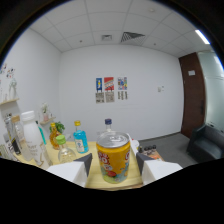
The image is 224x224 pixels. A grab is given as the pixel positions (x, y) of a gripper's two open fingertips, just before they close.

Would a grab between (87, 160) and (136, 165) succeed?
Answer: No

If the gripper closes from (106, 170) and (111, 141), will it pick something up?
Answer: Yes

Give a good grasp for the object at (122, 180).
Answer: [[87, 151], [140, 152]]

